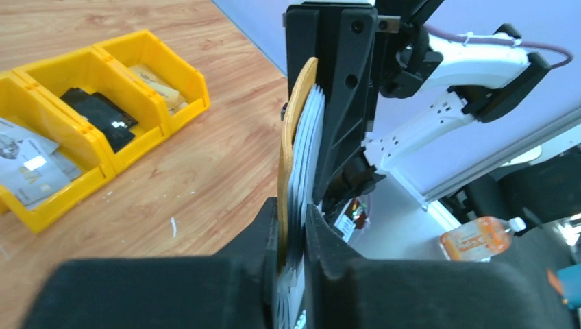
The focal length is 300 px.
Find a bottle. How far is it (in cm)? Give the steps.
Location: (481, 239)
Edges: (444, 254), (522, 221)
Size in pixels = √((522 − 444)² + (254 − 221)²) = 85 px
Real size ≈ 20.7 cm
Depth = focal length × real size / size in pixels = 300 × 20.7 / 85 = 73.1 cm
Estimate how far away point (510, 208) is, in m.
2.239
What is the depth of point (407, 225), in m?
0.811
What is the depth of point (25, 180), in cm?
37.4
